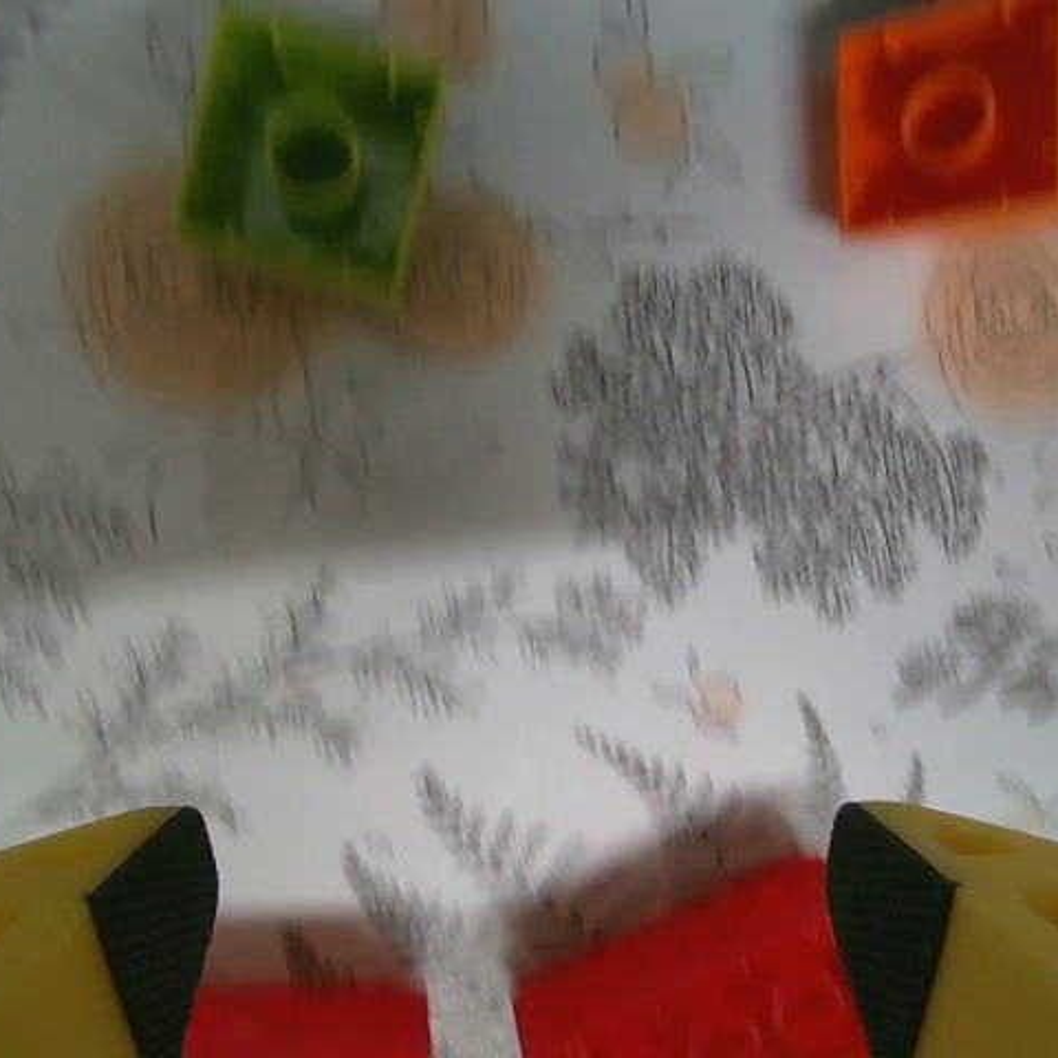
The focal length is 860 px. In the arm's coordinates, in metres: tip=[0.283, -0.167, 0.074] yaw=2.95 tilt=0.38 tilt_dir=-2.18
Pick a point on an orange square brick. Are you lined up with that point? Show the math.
Orange square brick: at (951, 115)
Going straight down, the gripper lands at: (464, 688)
Gap right in the image ≈ 0.075 m
Gap up in the image ≈ 0.093 m
Image right, in the arm's axes = (cos(yaw), sin(yaw)) = (cos(2.95), sin(2.95)) = (-0.982, 0.190)
Image up, in the arm's axes = (-sin(yaw), cos(yaw)) = (-0.190, -0.982)
Move = gap right · image right + gap up · image up = 0.075 · (-0.982, 0.190) + 0.093 · (-0.190, -0.982) = (-0.091, -0.077) m
Target = tip + move = (0.283, -0.167) + (-0.091, -0.077) = (0.192, -0.244) m
Distance to move = √((-0.091)² + (-0.077)²) = 0.119 m
Lined up (within 0.02 m)? 0.119 ≥ 0.02, so no
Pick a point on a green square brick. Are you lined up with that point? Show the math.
Green square brick: at (311, 150)
Going straight down, the gripper lands at: (464, 688)
Gap right in the image ≈ -0.022 m
Gap up in the image ≈ 0.084 m
Image right, in the arm's axes = (cos(yaw), sin(yaw)) = (cos(2.95), sin(2.95)) = (-0.982, 0.190)
Image up, in the arm's axes = (-sin(yaw), cos(yaw)) = (-0.190, -0.982)
Move = gap right · image right + gap up · image up = -0.022 · (-0.982, 0.190) + 0.084 · (-0.190, -0.982) = (0.006, -0.087) m
Target = tip + move = (0.283, -0.167) + (0.006, -0.087) = (0.289, -0.254) m
Distance to move = √(0.006² + (-0.087)²) = 0.087 m
Lined up (within 0.02 m)? 0.087 ≥ 0.02, so no
